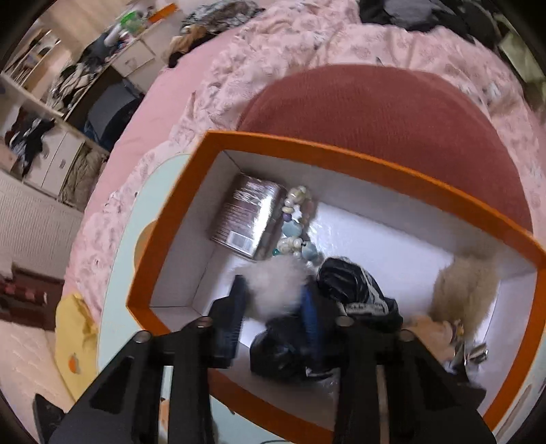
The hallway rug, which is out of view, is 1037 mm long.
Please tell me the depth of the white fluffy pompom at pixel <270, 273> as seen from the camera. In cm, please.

That's 12.1 cm.

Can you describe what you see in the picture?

My dark gripper is reaching into an open orange-edged box holding a fluffy white item, a beaded item, a small silvery box and some black items, with pink patterned fabric and a cluttered room behind it.

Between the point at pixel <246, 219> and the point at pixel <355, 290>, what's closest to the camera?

The closer one is the point at pixel <355, 290>.

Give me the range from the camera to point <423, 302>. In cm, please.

Depth: 10.5 cm.

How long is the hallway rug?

The hallway rug is 1037 mm long.

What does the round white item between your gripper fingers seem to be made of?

It seems to be made of soft, fluffy material.

